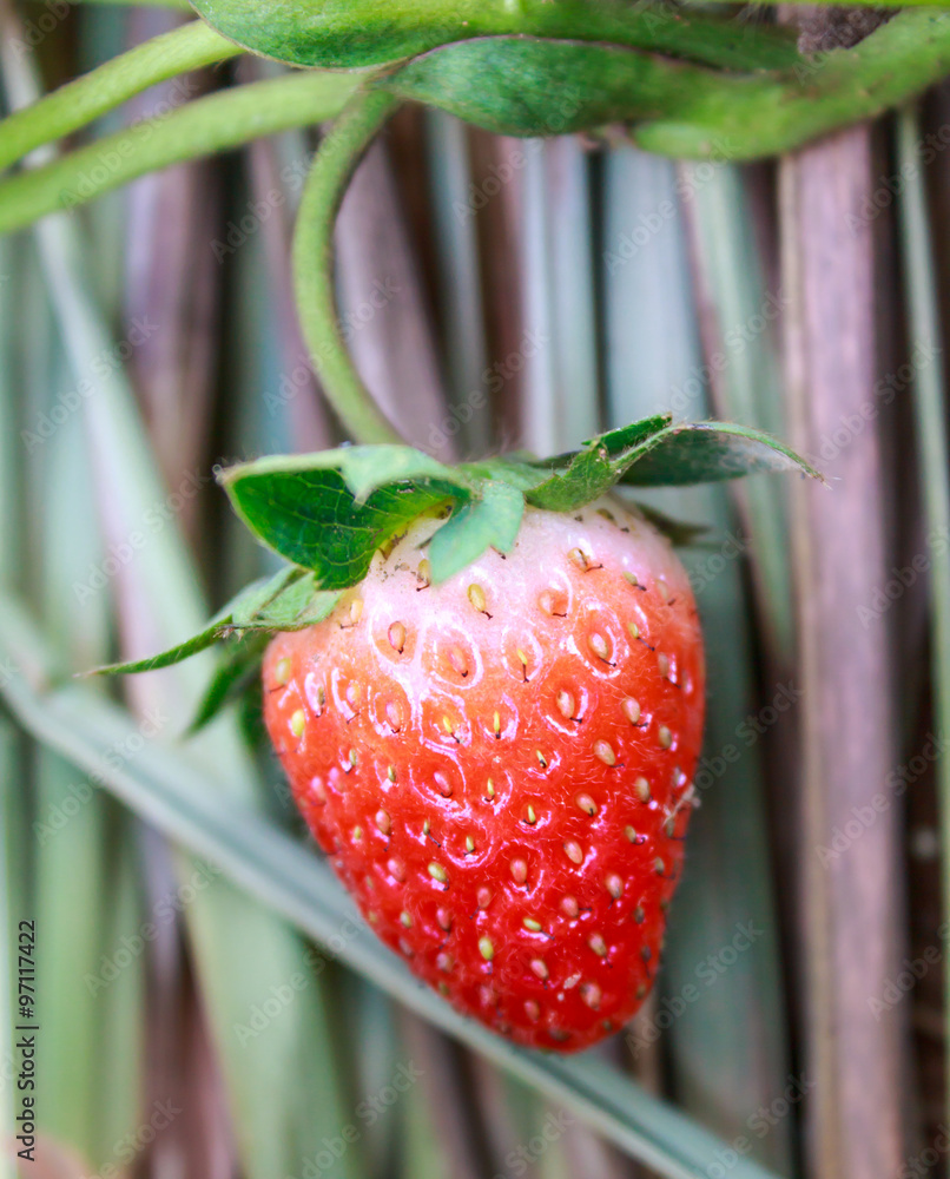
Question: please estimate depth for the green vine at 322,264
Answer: Approximately 4 in

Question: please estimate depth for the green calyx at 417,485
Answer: Approximately 3 in

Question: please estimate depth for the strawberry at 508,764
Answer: Approximately 3 in

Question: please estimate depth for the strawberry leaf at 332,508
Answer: Approximately 3 in

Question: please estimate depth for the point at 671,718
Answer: Approximately 3 in

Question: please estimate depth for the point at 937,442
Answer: Approximately 4 in

